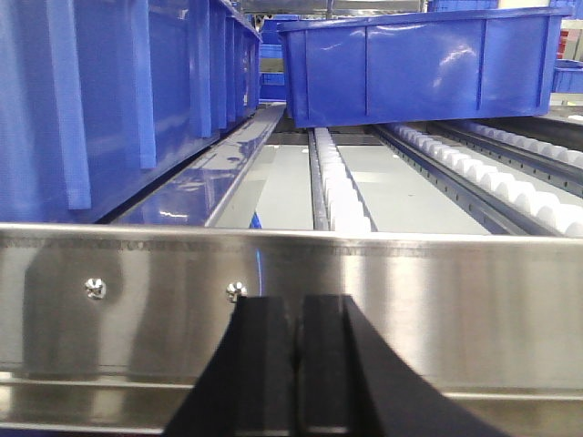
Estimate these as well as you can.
Could you estimate how far the spot at pixel (84, 241) is from the camera (mm)?
Answer:
Roughly 182mm.
Are the camera and the spot at pixel (316, 380) less than 60mm apart? Write 1 for yes and 0 for no.
Answer:
0
Give me the depth of the spot at pixel (20, 225). Use mm.
Answer:
Roughly 182mm.
What is the Euclidean distance between the spot at pixel (338, 360) and the tall blue bin at pixel (108, 101) (mm)?
Answer:
Roughly 223mm.
